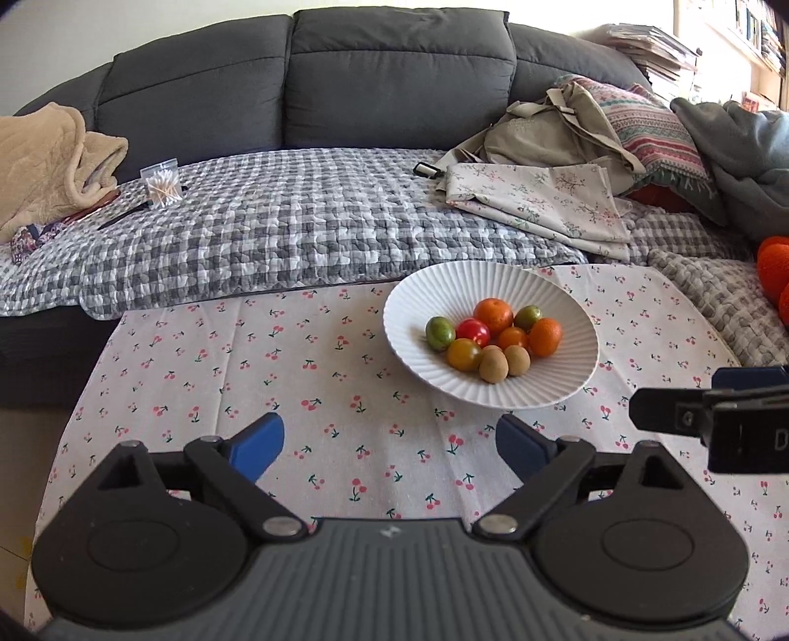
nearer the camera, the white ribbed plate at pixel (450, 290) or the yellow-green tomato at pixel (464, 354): yellow-green tomato
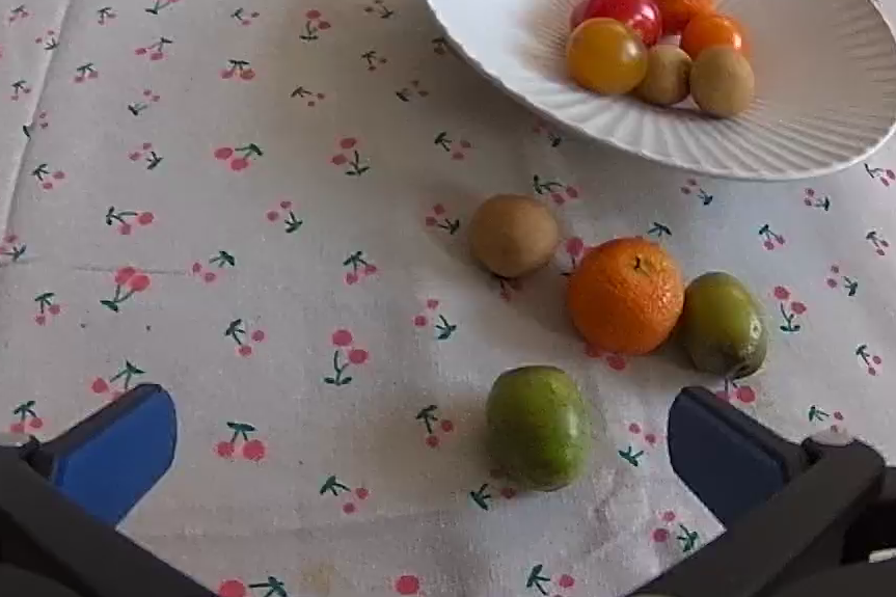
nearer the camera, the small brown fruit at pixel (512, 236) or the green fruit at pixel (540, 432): green fruit
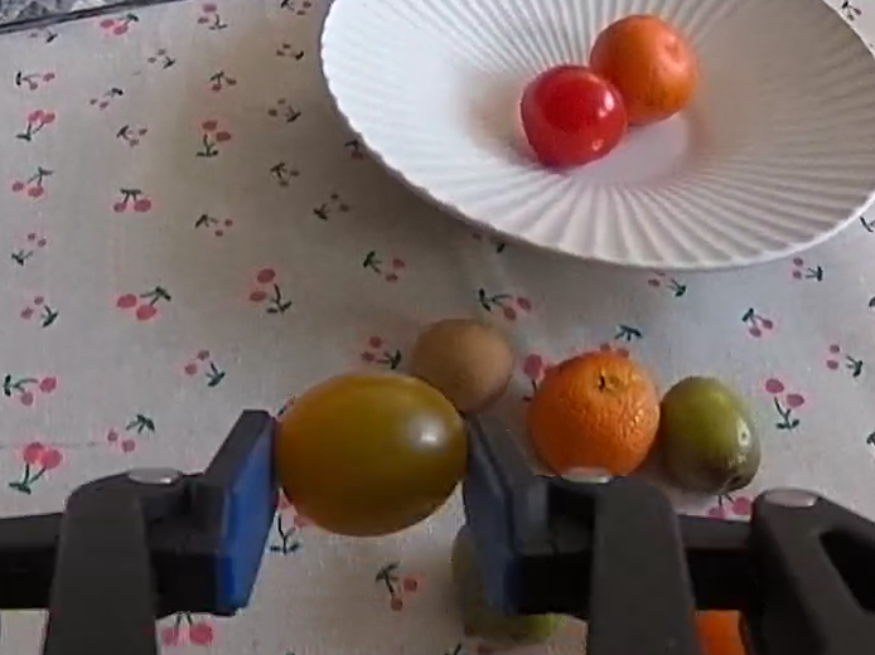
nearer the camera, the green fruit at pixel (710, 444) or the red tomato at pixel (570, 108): green fruit
